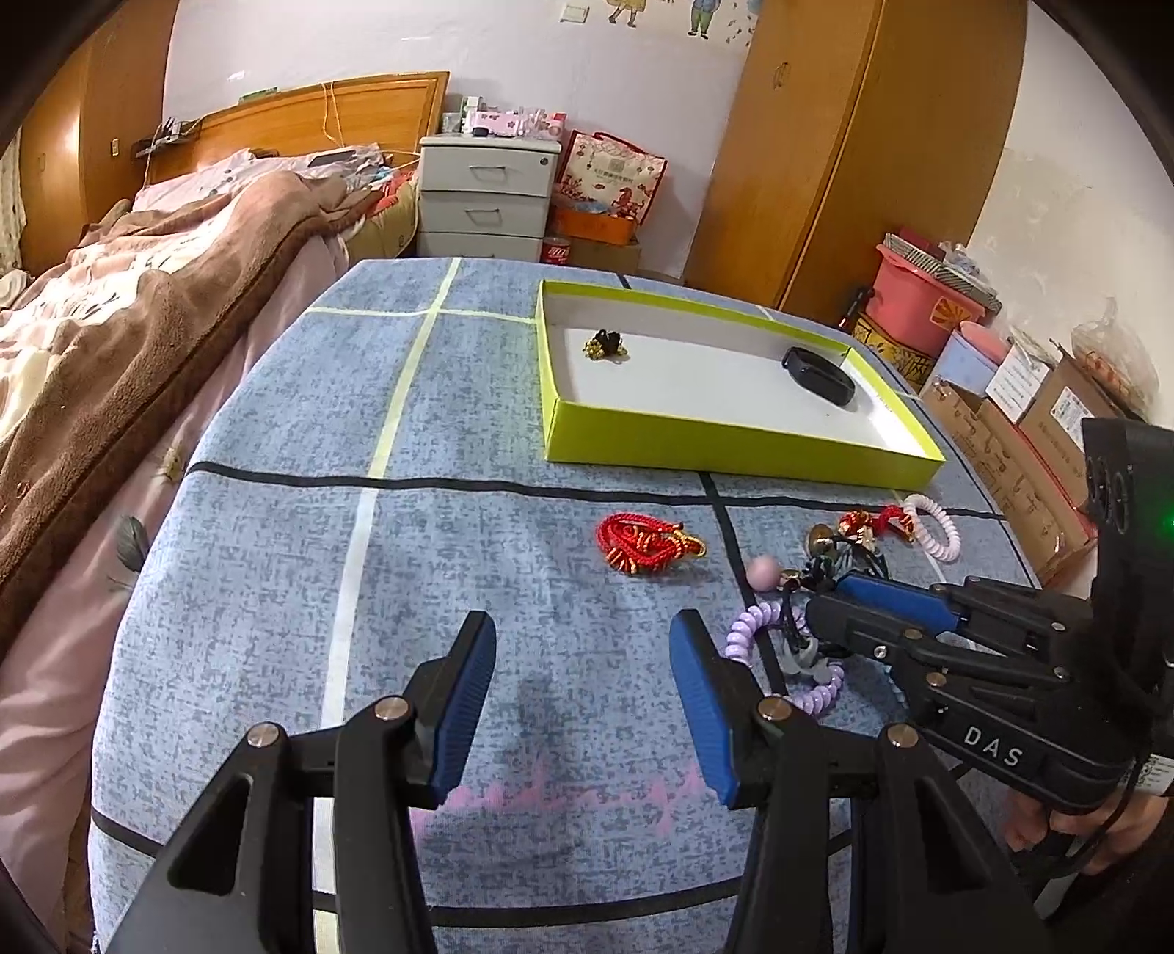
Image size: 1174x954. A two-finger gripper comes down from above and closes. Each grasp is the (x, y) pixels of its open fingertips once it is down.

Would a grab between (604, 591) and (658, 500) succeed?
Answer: Yes

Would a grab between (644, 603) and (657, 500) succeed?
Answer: Yes

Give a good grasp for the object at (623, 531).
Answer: [[628, 590], [667, 515]]

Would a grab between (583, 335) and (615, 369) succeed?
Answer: Yes

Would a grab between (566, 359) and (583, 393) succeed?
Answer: No

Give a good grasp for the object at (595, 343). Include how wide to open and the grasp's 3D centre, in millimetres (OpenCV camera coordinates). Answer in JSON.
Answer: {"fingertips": [[581, 337], [627, 364]], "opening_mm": 39, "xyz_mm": [16, -100, 280]}

